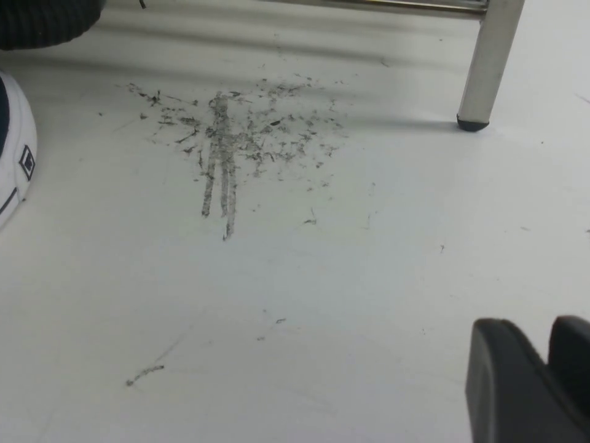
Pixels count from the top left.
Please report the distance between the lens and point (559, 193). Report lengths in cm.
33.9 centimetres

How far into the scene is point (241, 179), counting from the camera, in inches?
13.3 inches

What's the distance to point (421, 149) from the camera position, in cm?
36.7 centimetres

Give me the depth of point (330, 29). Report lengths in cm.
49.4 centimetres

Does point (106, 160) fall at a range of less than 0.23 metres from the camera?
no

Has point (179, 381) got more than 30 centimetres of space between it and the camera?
no

